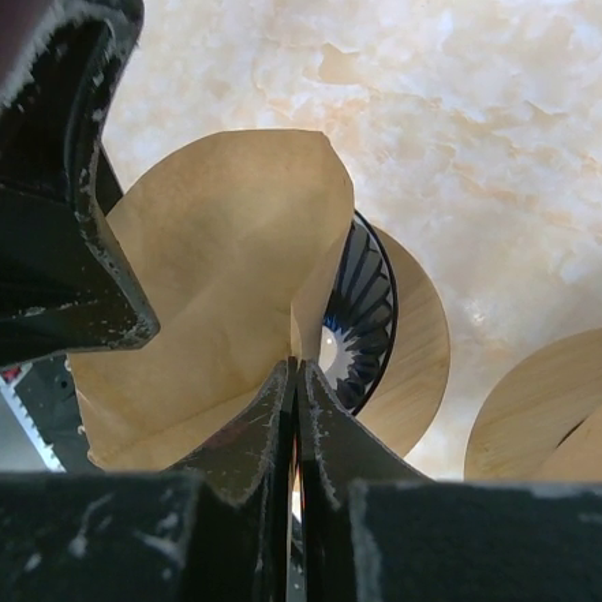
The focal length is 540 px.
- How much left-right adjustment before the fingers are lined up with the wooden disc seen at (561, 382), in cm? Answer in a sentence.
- The TCP must translate sideways to align with the wooden disc seen at (561, 382), by 9.6 cm to the right.
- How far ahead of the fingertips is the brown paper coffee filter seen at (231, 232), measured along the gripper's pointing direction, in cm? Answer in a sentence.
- The along-axis distance from the fingertips to the brown paper coffee filter seen at (231, 232) works out to 5.9 cm.
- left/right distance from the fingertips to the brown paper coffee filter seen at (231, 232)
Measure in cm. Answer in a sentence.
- Laterally, the brown paper coffee filter seen at (231, 232) lies away from the gripper tips by 2.4 cm to the left.
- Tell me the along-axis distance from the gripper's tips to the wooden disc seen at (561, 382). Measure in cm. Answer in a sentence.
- The remaining forward travel before the fingers are even with the wooden disc seen at (561, 382) is 2.2 cm.
